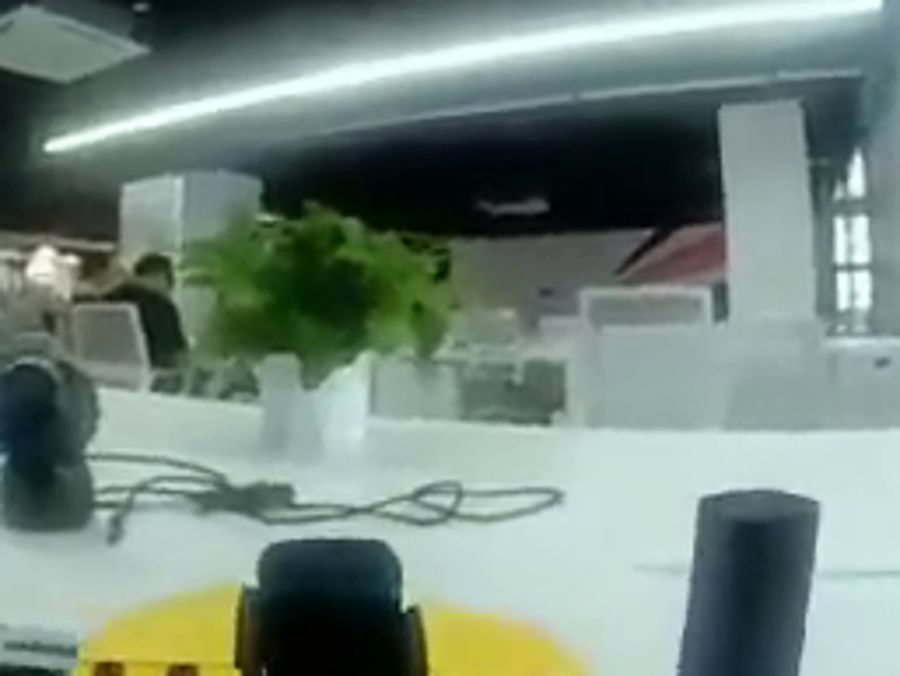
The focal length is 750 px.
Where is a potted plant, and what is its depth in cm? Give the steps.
Pixel: (323, 292)
Edges: (221, 356), (450, 290)
Span in the image = sqrt((450 - 221)**2 + (356 - 290)**2) = 238 px
True span ~ 29.0 cm
Distance from the camera = focal length * true span / span in the image = 750 * 29.0 / 238 = 91.4 cm
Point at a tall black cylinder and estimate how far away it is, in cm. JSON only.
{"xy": [744, 579], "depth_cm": 16.2}
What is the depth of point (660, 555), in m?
0.479
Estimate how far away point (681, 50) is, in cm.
404.8
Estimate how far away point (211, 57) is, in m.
4.124
